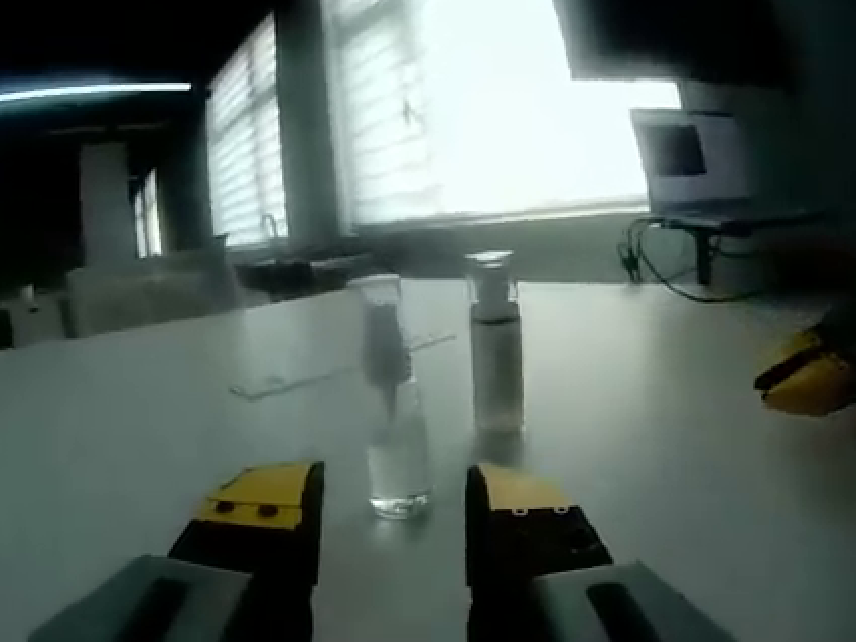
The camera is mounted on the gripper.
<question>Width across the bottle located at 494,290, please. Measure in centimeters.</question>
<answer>3.0 cm</answer>
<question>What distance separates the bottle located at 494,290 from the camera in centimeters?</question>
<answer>25.7 cm</answer>
